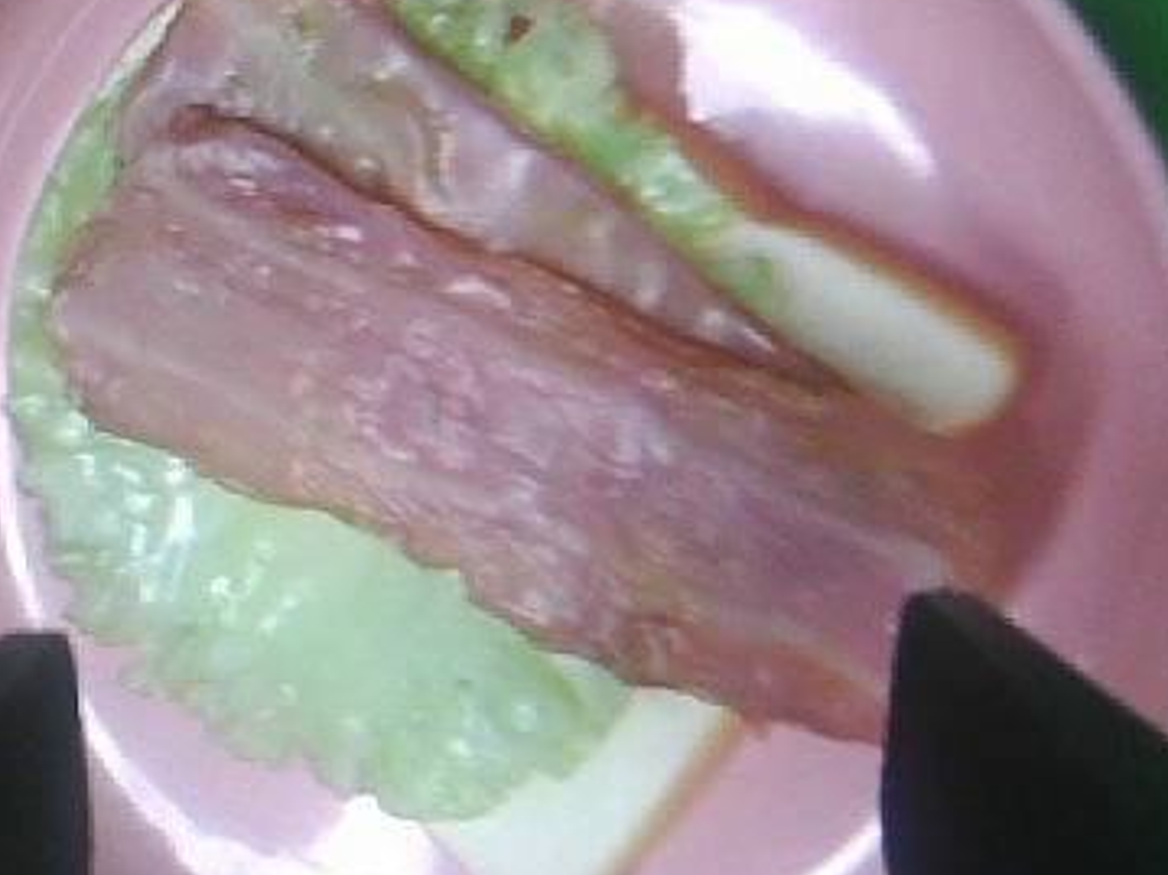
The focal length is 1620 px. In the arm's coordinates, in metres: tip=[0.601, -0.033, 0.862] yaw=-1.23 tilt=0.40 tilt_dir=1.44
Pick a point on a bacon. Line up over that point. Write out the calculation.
Bacon: at (701, 522)
Going straight down, the gripper lands at: (699, 437)
Gap right in the image ≈ 0.000 m
Gap up in the image ≈ -0.011 m
Image right, in the arm's axes = (cos(yaw), sin(yaw)) = (cos(-1.23), sin(-1.23)) = (0.334, -0.942)
Image up, in the arm's axes = (-sin(yaw), cos(yaw)) = (0.942, 0.334)
Move = gap right · image right + gap up · image up = 0.000 · (0.334, -0.942) + (-0.011) · (0.942, 0.334) = (-0.010, -0.004) m
Target = tip + move = (0.601, -0.033) + (-0.010, -0.004) = (0.591, -0.037) m
Length of the move = √((-0.010)² + (-0.004)²) = 0.011 m
Lined up before the move (within 0.02 m)? 0.011 < 0.02, so yes
